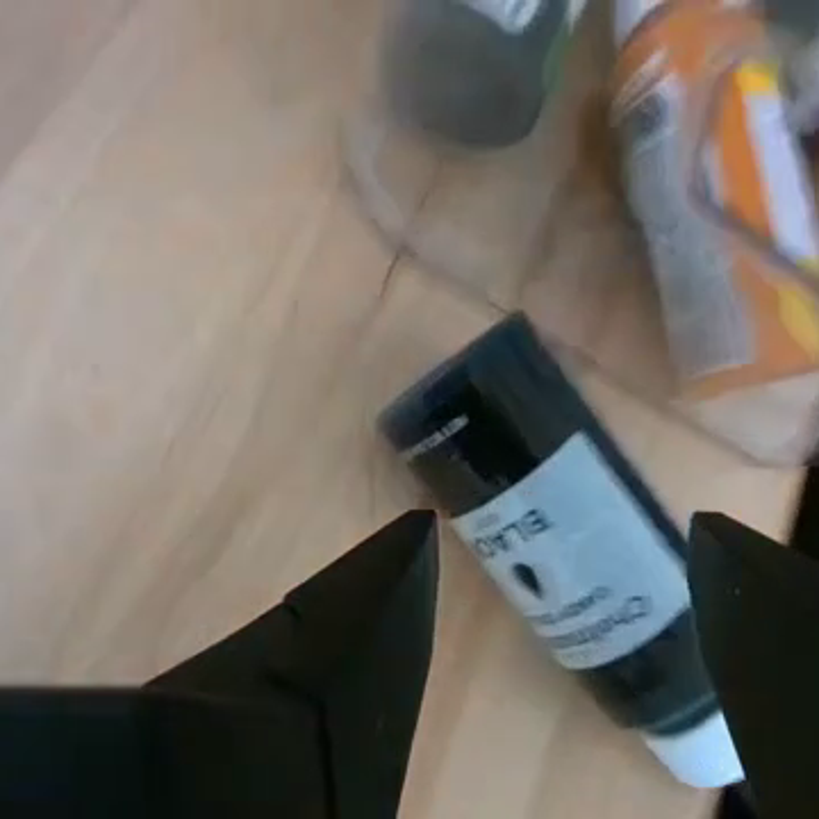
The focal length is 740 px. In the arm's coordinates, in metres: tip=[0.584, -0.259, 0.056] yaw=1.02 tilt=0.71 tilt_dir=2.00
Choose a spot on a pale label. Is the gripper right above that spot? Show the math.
Pale label: at (553, 547)
Where the gripper would land: (489, 553)
Gap right in the picture ≈ 0.011 m
Gap up in the picture ≈ 0.002 m
Picture right, in the arm's axes = (cos(yaw), sin(yaw)) = (cos(1.02), sin(1.02)) = (0.523, 0.852)
Picture up, in the arm's axes = (-sin(yaw), cos(yaw)) = (-0.852, 0.523)
Move = gap right × picture right + gap up × picture up = 0.011 × (0.523, 0.852) + 0.002 × (-0.852, 0.523) = (0.004, 0.010) m
Target = tip + move = (0.584, -0.259) + (0.004, 0.010) = (0.588, -0.249) m
Length of the move = √(0.004² + 0.010²) = 0.011 m
Lined up (within 0.02 m)? 0.011 < 0.02, so yes
